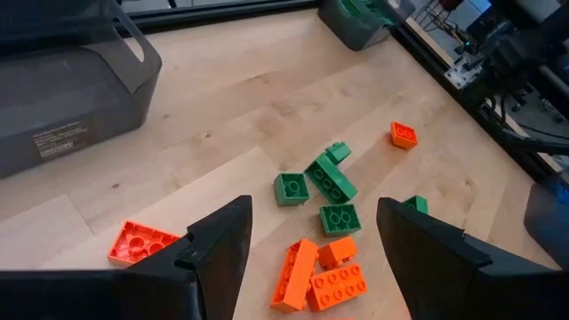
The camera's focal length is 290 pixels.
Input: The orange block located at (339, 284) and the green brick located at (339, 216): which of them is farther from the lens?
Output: green brick
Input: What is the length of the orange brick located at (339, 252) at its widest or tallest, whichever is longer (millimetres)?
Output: 44
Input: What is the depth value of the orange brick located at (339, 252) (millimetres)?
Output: 302
